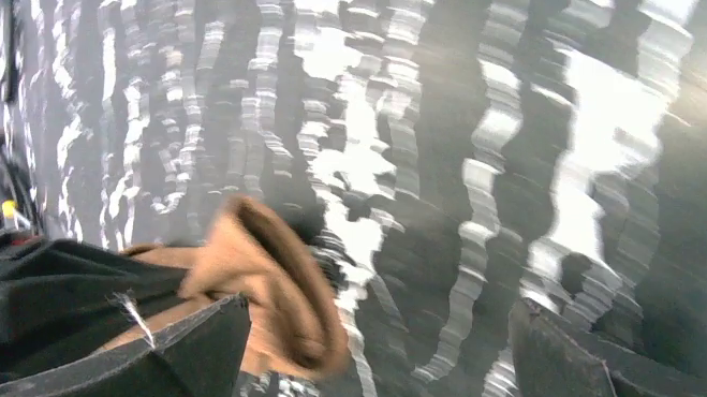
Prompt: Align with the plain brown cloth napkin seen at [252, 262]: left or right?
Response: left

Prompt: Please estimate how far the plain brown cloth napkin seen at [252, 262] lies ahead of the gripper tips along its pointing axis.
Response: 5.7 centimetres

